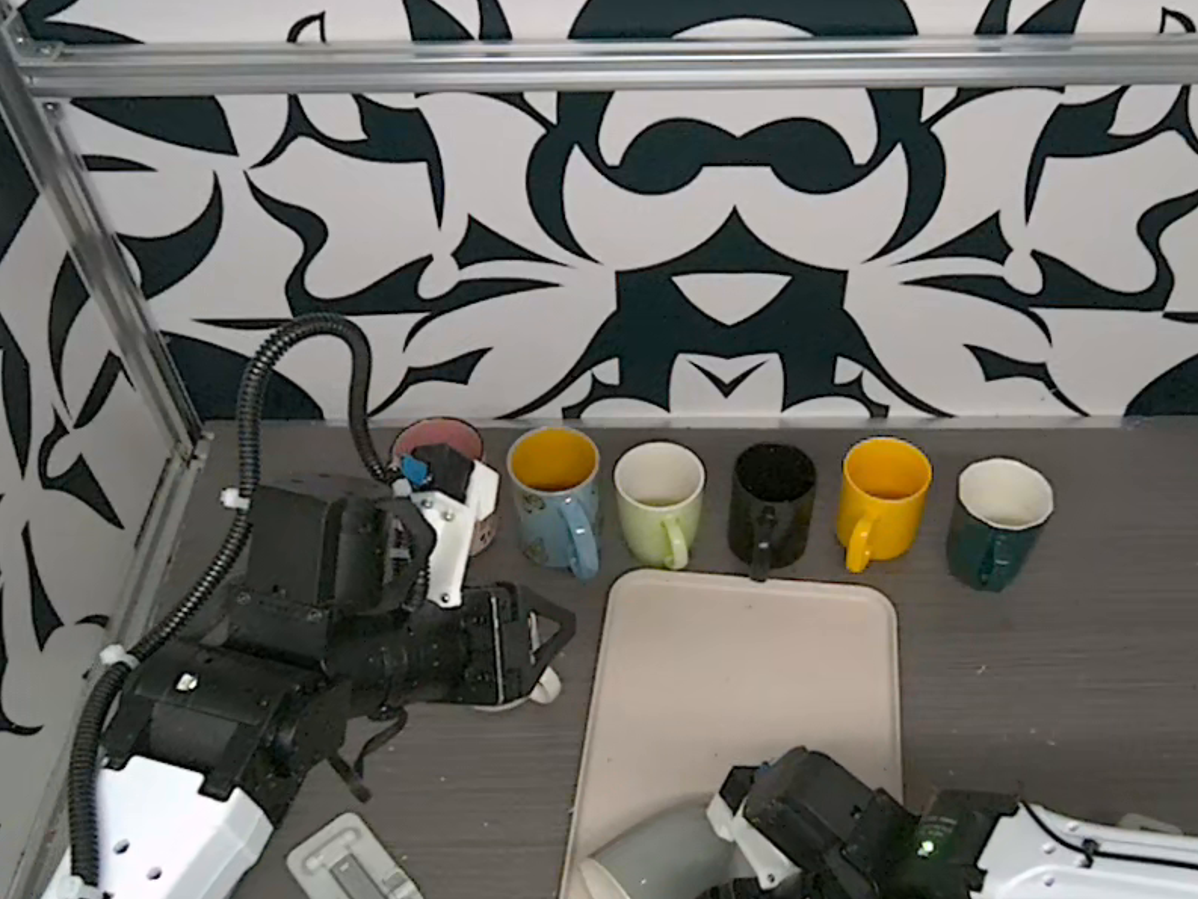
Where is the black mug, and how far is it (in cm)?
(771, 493), 108.8 cm
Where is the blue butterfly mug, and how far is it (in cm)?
(555, 484), 103.6 cm
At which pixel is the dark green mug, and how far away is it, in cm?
(1000, 514), 105.5 cm
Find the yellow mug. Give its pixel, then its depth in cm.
(883, 491), 105.3 cm
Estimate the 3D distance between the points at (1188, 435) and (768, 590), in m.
0.527
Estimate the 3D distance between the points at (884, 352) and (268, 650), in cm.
83.6
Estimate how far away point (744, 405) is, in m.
1.261
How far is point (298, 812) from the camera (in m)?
0.934
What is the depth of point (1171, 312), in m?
1.175
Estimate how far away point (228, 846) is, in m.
0.484
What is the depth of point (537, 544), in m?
1.083
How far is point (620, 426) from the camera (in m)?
1.272
